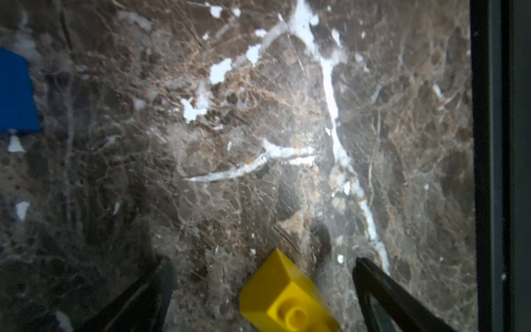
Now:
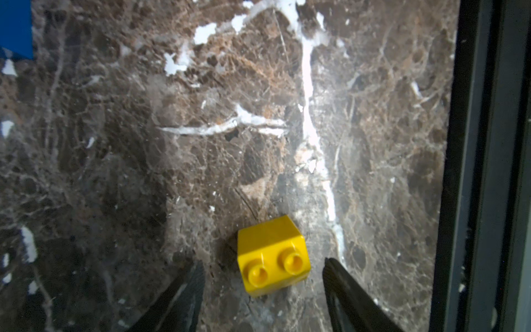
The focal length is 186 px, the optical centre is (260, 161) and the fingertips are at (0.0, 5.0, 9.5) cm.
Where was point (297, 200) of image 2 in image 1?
[337, 226]
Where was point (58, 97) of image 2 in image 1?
[74, 167]
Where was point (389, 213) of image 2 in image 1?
[427, 220]
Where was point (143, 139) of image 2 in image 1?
[172, 194]
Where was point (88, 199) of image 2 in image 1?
[123, 268]
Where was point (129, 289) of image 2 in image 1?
out of view
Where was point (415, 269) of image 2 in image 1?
[458, 270]
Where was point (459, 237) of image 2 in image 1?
[496, 230]
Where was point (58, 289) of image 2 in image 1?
out of view
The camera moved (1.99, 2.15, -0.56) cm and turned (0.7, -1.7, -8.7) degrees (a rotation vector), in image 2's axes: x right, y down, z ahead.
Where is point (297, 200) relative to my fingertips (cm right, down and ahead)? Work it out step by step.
In image 1: (337, 226)
Lens distortion: small
Without the rotation = (337, 226) rotated by (-0.7, 1.7, 8.7) degrees = (333, 241)
Parallax in y = 241 - 200 = 41 px
Pixels from centre = 241 - 161 = 80 px
Depth = (focal length * move down - pixels from centre * move ahead) / parallax = (186 * 2.15 - 80 * (-0.56)) / 41 = (399.9 - (-44.8)) / 41 = 444.7 / 41 = 10.8 cm
Right of the camera = (x - centre x) * depth / focal length = (297 - 260) * 10.8 / 186 = 2.1 cm
Down from the camera = (y - centre y) * depth / focal length = (200 - 161) * 10.8 / 186 = 2.3 cm
Offset = (right, down, depth) - fingertips = (2.1, 2.3, 10.8) - (0.0, 5.0, 9.5) = (2.1, -2.7, 1.3) cm
Would closing now pinch that exact spot? no
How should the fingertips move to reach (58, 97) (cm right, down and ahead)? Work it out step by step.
In image 1: (74, 167)
Lens distortion: small, but non-square pixels can throw off triangulation
Depth ≈ 9.8 cm
Right of the camera ≈ -10.6 cm
Down from the camera ≈ -3.1 cm
Offset = (right, down, depth) - fingertips = (-10.6, -3.1, 9.8) - (0.0, 5.0, 9.5) = (-10.6, -8.1, 0.3) cm
Would closing now pinch that exact spot? no
